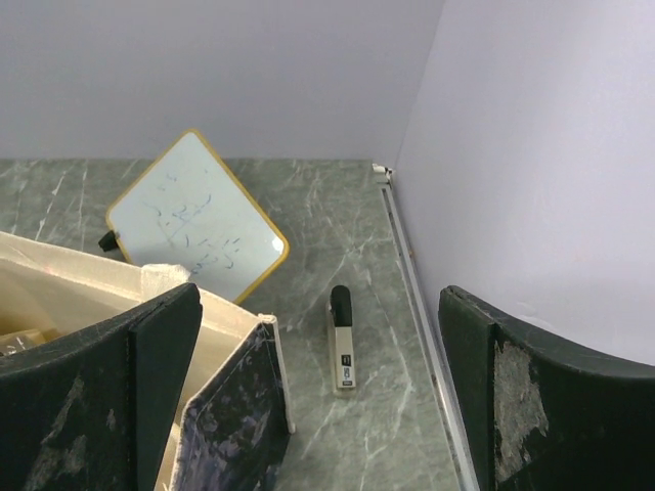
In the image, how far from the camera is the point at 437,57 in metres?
0.646

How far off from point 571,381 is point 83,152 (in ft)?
2.945

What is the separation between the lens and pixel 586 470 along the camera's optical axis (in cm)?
7.0

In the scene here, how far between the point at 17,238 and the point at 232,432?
22.6 cm

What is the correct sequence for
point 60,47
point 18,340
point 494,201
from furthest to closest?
point 60,47 → point 494,201 → point 18,340

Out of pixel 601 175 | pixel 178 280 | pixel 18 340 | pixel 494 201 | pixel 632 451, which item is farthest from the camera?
pixel 494 201

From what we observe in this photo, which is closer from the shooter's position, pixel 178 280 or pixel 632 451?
pixel 632 451

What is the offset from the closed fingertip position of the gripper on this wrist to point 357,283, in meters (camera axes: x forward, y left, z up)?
(0.517, -0.040, -0.051)

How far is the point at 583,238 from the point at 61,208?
778 mm

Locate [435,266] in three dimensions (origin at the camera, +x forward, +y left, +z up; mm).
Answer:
(676, -168, -40)

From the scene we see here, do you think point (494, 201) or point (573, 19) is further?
point (494, 201)

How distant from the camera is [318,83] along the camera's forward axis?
0.710 meters

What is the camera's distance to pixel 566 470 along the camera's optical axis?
7.5 cm

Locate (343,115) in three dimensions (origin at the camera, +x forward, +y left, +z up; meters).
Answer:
(0.770, -0.015, 0.244)

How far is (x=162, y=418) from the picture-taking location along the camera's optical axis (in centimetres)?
11.3

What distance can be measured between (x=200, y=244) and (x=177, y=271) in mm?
296

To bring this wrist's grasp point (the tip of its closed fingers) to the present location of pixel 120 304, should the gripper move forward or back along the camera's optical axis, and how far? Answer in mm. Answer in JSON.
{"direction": "forward", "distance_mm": 164}

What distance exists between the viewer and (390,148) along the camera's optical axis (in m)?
0.849

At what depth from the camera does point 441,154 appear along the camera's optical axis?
64.5 cm

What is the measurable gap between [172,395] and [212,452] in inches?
8.36

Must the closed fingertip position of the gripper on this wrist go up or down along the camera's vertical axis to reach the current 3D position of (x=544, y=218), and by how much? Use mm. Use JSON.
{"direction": "up", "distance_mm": 42}

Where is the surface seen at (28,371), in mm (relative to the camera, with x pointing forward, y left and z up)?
(63, 48, -20)

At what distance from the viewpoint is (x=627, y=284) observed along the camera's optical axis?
315mm

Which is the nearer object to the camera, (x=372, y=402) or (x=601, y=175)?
(x=601, y=175)

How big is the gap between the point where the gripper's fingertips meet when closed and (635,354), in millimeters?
294

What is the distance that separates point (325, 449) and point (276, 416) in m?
0.127

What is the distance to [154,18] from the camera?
1.952 ft
